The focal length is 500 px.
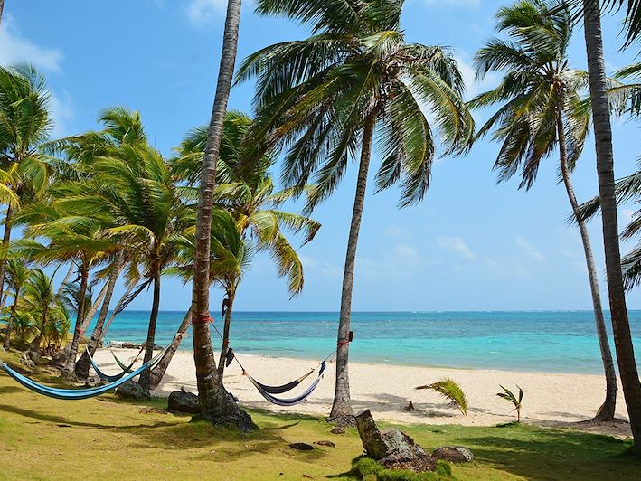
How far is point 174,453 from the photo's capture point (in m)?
4.82

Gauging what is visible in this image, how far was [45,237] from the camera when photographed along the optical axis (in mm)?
9021

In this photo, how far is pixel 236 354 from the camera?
26.7 meters

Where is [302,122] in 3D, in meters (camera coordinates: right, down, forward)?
(-0.30, -1.94, 8.18)

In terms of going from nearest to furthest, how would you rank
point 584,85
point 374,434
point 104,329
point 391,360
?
point 374,434
point 584,85
point 104,329
point 391,360

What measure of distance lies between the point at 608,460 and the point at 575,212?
3874 mm

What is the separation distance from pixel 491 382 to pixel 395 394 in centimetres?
432

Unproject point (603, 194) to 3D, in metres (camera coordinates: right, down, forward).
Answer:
(3.39, -0.55, 6.00)

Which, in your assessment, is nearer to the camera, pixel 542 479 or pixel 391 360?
pixel 542 479

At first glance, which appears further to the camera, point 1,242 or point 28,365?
point 1,242

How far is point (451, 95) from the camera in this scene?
7.67 m

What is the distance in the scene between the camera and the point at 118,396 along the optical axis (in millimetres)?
8651

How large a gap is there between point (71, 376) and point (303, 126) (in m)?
6.90

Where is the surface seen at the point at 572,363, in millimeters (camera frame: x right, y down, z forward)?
(11373, 5563, 22550)

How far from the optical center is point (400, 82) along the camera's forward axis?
807cm

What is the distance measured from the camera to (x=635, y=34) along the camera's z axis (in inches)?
126

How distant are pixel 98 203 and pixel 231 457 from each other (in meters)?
5.53

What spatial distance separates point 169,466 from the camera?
431cm

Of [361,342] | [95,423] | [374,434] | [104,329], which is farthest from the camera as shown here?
[361,342]

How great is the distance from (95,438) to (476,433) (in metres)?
5.35

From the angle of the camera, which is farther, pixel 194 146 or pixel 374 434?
pixel 194 146

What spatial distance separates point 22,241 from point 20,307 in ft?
22.0

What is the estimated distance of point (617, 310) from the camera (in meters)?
5.75
